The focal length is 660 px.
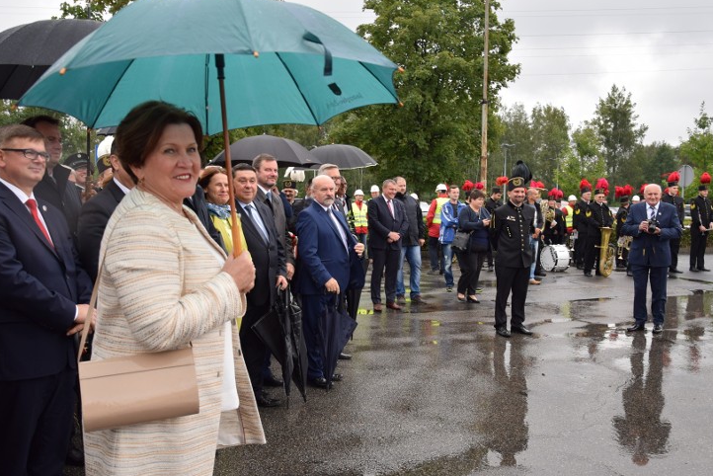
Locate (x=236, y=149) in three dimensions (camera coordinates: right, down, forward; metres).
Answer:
(-1.68, -1.24, 9.38)

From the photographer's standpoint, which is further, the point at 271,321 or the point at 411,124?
the point at 411,124

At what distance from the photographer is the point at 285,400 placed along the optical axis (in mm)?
6031

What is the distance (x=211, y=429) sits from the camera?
2.46 metres

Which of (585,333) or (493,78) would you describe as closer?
(585,333)

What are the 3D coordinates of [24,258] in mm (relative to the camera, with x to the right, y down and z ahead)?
(-1632, 100, 3296)

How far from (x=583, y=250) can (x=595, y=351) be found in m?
10.7

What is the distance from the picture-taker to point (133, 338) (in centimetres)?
226

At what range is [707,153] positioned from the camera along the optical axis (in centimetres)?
3794

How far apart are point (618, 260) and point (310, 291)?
45.8ft

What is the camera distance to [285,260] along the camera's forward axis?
20.6 feet

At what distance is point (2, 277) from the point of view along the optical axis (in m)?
3.13

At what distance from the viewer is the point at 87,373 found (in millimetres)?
2178

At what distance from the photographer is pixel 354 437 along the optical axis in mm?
5092

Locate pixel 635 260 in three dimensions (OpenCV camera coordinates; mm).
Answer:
(3973, 317, 9394)

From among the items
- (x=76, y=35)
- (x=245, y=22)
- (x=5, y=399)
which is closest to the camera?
(x=245, y=22)

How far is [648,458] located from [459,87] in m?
29.3

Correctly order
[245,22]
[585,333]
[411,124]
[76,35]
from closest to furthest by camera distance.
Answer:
[245,22] → [76,35] → [585,333] → [411,124]

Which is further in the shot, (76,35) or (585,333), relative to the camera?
(585,333)

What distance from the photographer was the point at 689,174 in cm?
2376

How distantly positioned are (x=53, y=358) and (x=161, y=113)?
1.57m

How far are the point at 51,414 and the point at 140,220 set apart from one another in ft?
5.36

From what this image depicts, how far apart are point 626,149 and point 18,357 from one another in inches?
3231
